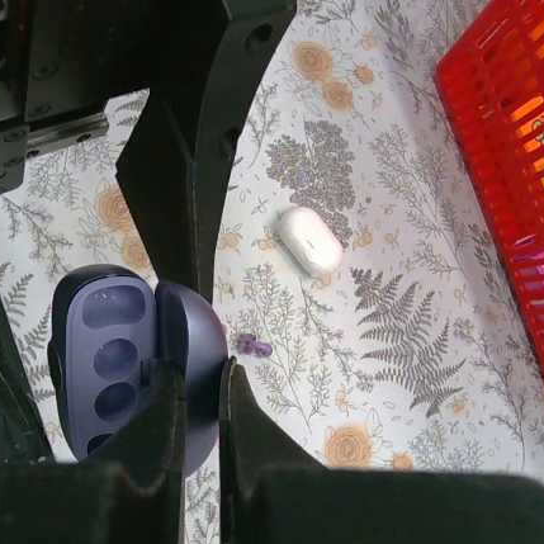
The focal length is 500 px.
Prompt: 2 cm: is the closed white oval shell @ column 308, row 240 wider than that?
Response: yes

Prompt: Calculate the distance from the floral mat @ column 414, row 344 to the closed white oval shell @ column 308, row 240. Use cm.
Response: 14.6 cm or so.

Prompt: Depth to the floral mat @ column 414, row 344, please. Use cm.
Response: Depth: 46.6 cm.

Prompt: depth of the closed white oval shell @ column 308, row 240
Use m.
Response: That's 0.429 m.

